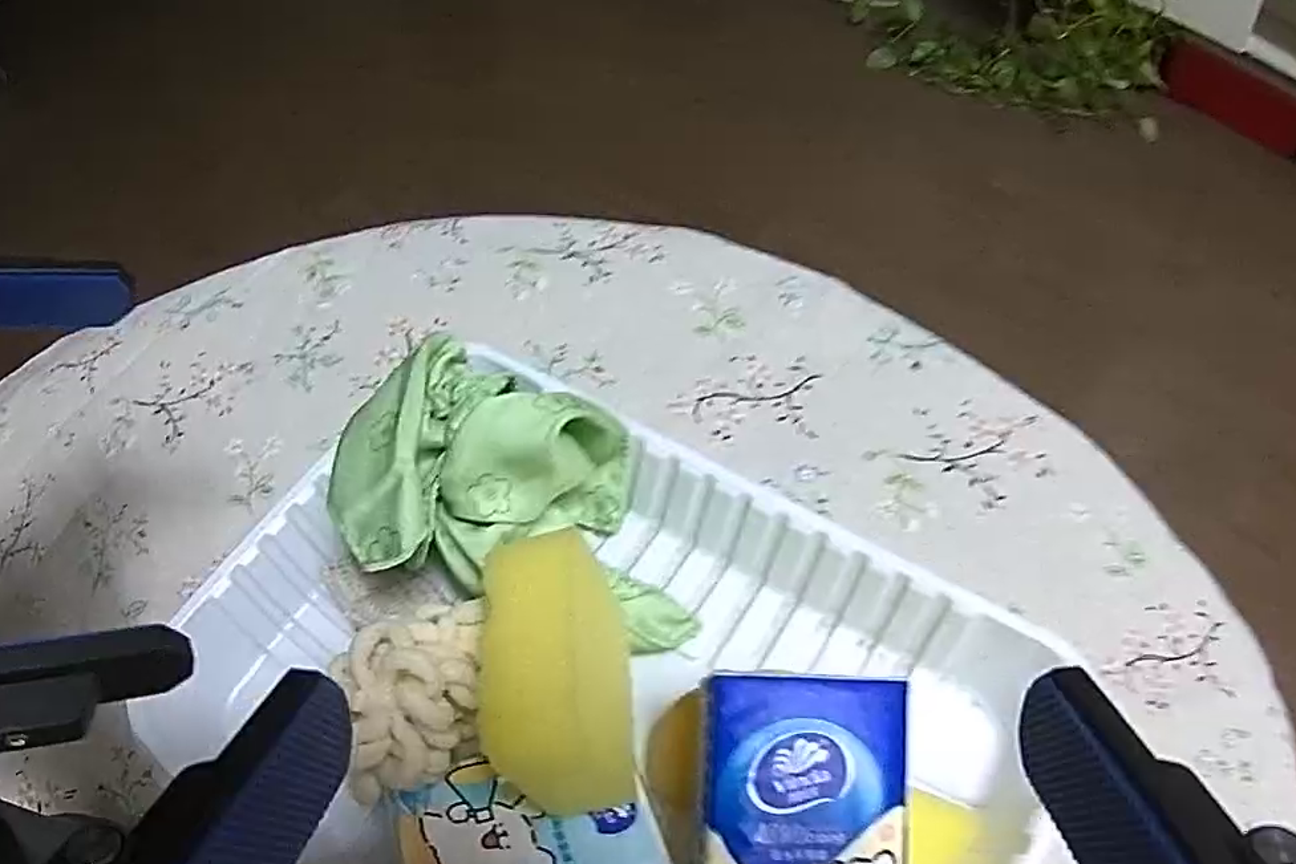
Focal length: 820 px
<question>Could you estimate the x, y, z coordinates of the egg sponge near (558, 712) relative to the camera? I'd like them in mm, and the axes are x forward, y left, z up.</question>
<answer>181, 29, -62</answer>
